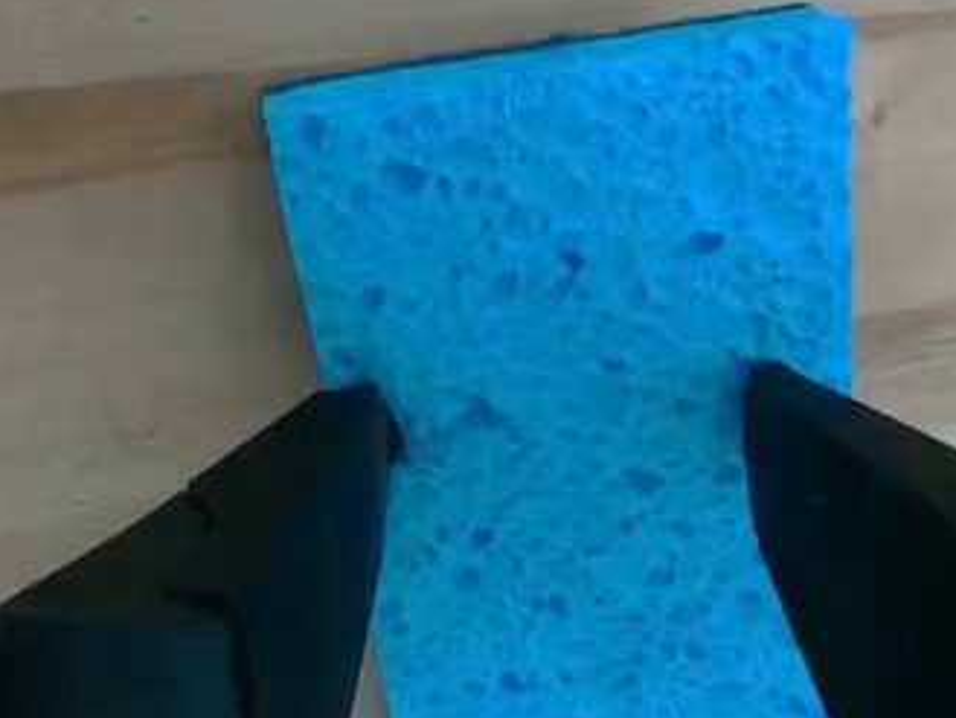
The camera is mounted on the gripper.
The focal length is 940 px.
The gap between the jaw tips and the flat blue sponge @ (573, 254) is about 19 mm.
